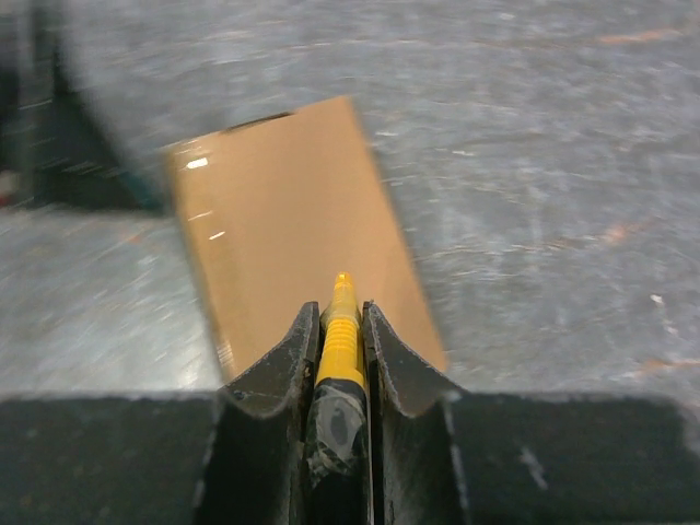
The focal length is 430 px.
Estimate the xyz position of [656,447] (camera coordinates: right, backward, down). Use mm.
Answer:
(23, -31, 14)

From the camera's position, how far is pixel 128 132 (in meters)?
0.322

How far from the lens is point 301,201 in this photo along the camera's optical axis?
0.928 ft

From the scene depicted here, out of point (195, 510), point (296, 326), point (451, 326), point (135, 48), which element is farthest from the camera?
point (135, 48)

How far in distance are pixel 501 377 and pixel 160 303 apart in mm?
246

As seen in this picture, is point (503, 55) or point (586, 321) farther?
point (503, 55)

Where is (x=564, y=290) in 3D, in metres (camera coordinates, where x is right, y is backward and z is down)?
(0.160, -0.314, 0.020)

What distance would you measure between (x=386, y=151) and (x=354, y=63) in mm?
78

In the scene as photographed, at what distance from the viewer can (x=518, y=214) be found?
1.060ft

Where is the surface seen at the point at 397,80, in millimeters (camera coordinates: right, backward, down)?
(39, -339, -145)

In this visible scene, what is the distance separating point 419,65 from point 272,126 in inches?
5.41

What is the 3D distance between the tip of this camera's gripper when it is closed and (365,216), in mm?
145

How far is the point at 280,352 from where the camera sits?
0.101 m

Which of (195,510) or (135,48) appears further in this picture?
(135,48)

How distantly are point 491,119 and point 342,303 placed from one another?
10.24 inches

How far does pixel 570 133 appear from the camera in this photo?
13.28 inches

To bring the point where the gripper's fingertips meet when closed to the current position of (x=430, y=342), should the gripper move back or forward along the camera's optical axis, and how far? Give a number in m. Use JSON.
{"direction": "forward", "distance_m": 0.124}

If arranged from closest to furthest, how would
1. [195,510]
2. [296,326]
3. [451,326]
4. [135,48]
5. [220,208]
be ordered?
[195,510] → [296,326] → [220,208] → [451,326] → [135,48]

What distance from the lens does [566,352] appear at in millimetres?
306

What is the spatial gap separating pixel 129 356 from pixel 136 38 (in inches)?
9.72

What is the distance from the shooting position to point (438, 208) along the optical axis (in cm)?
32.1

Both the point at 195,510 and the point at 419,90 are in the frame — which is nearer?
the point at 195,510

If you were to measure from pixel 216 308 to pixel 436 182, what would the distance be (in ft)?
0.605

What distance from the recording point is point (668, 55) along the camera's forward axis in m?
0.354

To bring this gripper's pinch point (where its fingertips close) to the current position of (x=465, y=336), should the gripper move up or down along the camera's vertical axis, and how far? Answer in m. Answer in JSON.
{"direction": "down", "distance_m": 0.034}

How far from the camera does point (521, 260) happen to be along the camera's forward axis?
0.317 meters

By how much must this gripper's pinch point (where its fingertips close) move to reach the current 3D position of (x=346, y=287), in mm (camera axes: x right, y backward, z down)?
(2, -14, -9)
